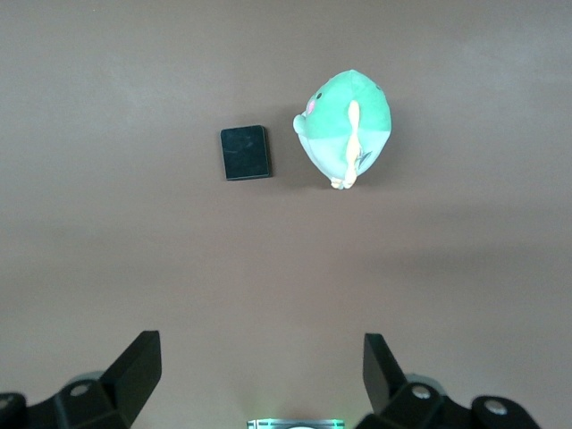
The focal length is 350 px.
The estimated depth of the surface at [29, 317] from the camera is 0.664 metres.
The surface at [244, 23] has a depth from the camera of 0.531 metres.
Along the camera's viewing axis, the surface at [54, 88] is 0.565 metres out.
The distance from the camera to the surface at [251, 273] is 0.622 metres.
The estimated distance from the surface at [54, 88] to the surface at [191, 290] is 0.413 metres.
The surface at [311, 315] appears at a camera distance of 0.635 metres.
